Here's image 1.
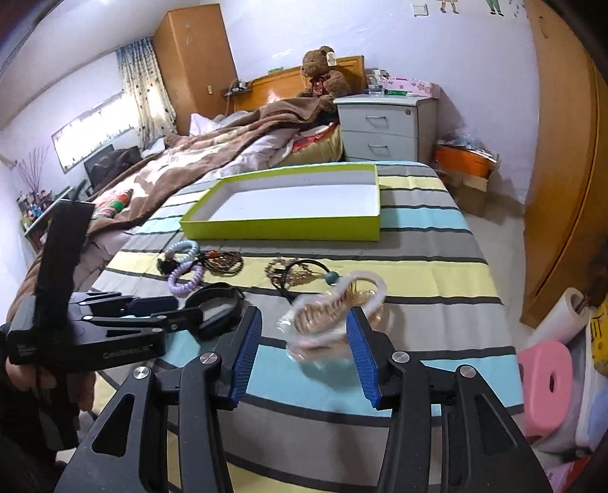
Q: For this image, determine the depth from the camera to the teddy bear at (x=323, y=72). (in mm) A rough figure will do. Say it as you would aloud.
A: Nine hundred eighty-six millimetres.
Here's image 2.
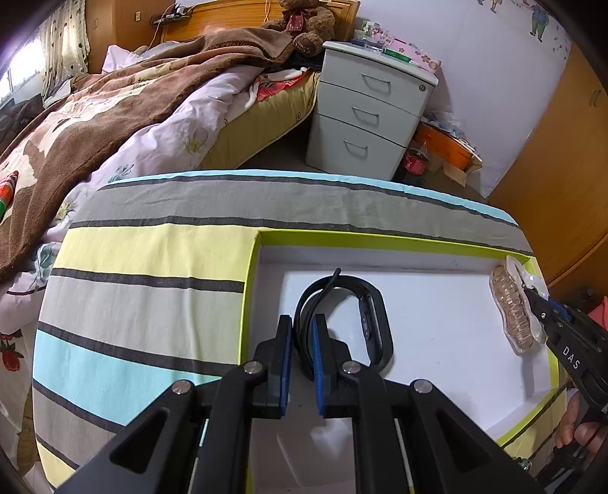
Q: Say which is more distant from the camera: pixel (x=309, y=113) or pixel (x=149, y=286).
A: Pixel (x=309, y=113).
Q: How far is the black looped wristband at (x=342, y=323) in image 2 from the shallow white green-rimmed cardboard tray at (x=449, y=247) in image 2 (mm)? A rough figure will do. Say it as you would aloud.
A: Ninety-six millimetres.
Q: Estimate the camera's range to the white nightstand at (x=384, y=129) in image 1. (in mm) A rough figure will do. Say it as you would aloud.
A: Eight hundred sixty-one millimetres.
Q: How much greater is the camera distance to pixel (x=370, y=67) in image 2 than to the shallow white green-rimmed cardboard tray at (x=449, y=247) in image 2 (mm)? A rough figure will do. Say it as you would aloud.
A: Three hundred ninety-six millimetres.
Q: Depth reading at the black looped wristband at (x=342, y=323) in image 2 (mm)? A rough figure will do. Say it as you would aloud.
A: One hundred thirty-seven millimetres.
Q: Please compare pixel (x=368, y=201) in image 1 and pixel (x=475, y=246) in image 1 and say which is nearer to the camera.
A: Pixel (x=475, y=246) in image 1.
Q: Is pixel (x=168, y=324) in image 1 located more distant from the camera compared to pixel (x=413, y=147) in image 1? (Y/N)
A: N.
